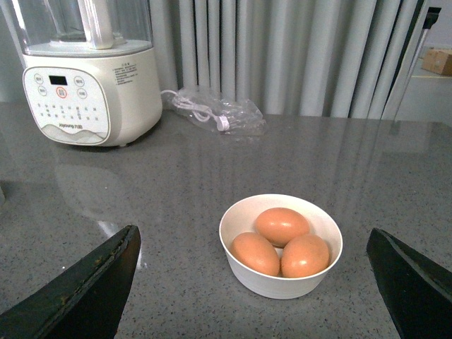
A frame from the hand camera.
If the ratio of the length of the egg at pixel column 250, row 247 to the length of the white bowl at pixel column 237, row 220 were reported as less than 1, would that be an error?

no

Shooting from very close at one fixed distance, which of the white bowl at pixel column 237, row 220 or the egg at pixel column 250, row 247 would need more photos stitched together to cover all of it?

the white bowl

